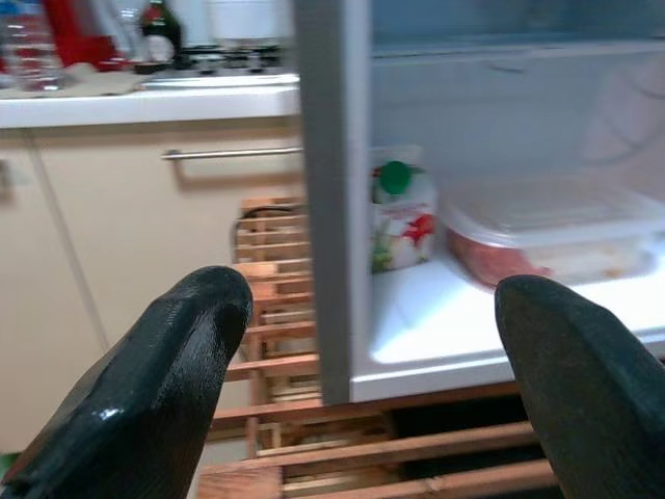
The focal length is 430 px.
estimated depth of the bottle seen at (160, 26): 92 cm
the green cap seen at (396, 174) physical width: 3 cm
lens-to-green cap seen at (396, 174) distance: 36 cm
